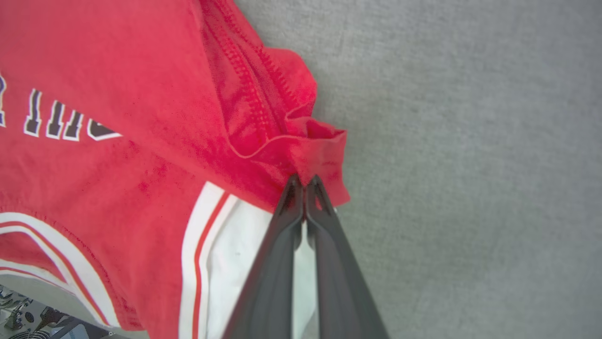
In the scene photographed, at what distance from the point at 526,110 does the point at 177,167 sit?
0.194 meters

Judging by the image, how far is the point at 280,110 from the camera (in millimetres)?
119

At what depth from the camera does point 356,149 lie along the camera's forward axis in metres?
0.124

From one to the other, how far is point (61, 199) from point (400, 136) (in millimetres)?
215

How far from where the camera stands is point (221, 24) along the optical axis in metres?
0.116

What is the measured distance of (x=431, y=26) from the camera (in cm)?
11.5

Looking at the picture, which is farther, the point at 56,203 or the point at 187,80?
the point at 56,203

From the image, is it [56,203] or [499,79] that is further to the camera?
[56,203]

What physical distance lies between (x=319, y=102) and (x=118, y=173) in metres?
0.126

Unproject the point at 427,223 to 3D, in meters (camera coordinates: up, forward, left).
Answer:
(-0.032, 0.128, -0.072)

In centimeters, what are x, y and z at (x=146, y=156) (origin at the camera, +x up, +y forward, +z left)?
(0.6, 13.3, 9.0)

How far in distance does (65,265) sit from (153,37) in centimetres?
16.5

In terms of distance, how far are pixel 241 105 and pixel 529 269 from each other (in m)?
0.190

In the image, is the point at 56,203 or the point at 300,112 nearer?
the point at 300,112

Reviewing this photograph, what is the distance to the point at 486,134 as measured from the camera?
0.120m

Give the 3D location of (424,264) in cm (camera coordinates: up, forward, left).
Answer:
(-5.7, 13.3, -7.3)

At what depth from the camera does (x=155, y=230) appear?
0.458 ft

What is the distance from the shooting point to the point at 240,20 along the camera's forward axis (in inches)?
4.61

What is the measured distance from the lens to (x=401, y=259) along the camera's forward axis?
0.133 m

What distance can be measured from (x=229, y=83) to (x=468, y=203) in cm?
14.4

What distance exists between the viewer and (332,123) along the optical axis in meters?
0.122
